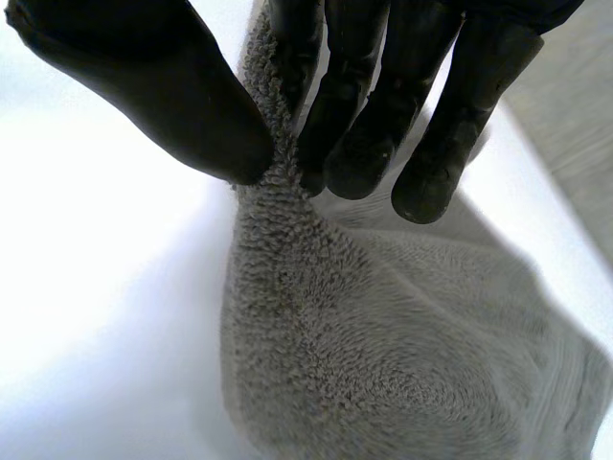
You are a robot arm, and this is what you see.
Input: the depth at the surface at [605, 238] (mm)? Roughly is fine.
Output: 539
Input: the surface at [522, 137] vs the surface at [523, 204], which is further away
Output: surface at [522, 137]
Input: How far away from the viewer does the surface at [574, 314] sit (mm)? Roughly is fine.
Output: 455
Input: What's the camera's distance to the surface at [601, 305] (mm)? Roughly is fine.
Output: 490
Input: How far from the camera would you say the surface at [583, 239] is (mm)? Roughly is fine.
Output: 550
